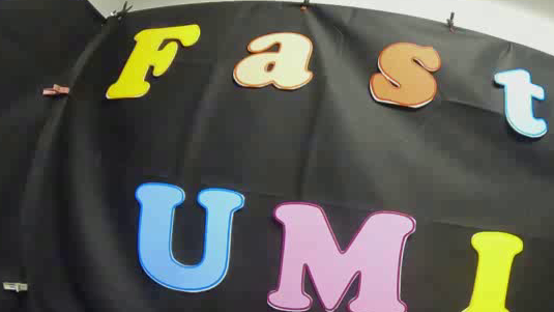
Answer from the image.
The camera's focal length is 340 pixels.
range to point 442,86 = 93.3 cm
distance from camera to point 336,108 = 95.2 cm
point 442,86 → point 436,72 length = 6.4 cm
